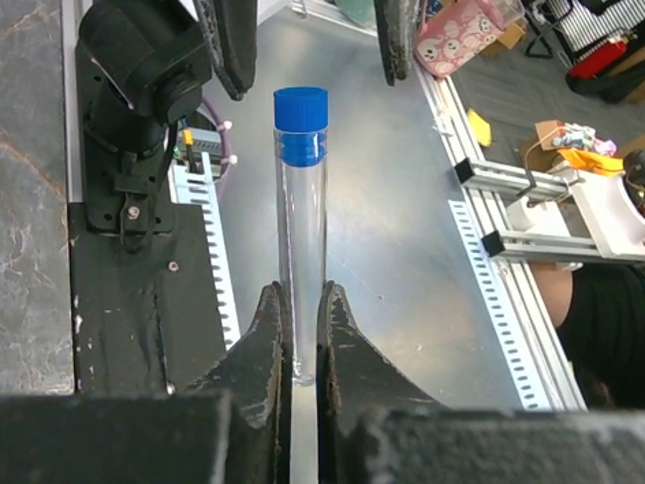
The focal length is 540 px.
(1) Quick one: depth of the point at column 257, row 104? Roughly is fine. Use a full sentence.
Solution: The point at column 257, row 104 sits 58 cm from the camera.
(2) Estimate the real-world distance between the point at column 548, row 41 and the point at column 633, row 23. Roughly is fine. Use a full sentence.
Solution: The estimated distance from the point at column 633, row 23 to the point at column 548, row 41 is 55 cm.
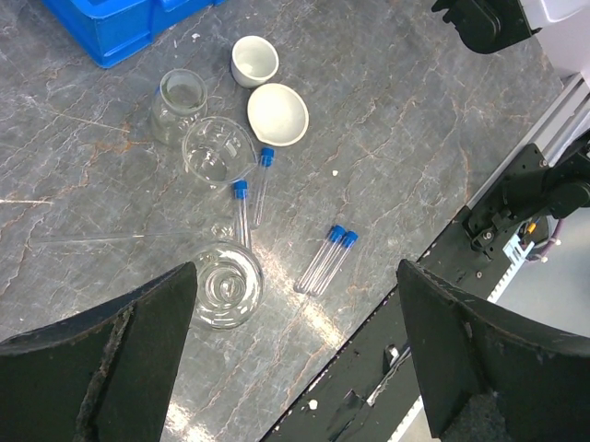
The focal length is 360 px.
(3) Quick one: depth of the point at column 212, row 53? Roughly is fine. Use a full sentence.
Solution: The point at column 212, row 53 sits 37 cm from the camera.
(4) Estimate the real-world distance between the point at column 201, row 359 and the point at column 501, row 391. Roughly is fine. Use a full sentence.
Solution: The estimated distance from the point at column 501, row 391 to the point at column 201, row 359 is 31 cm.
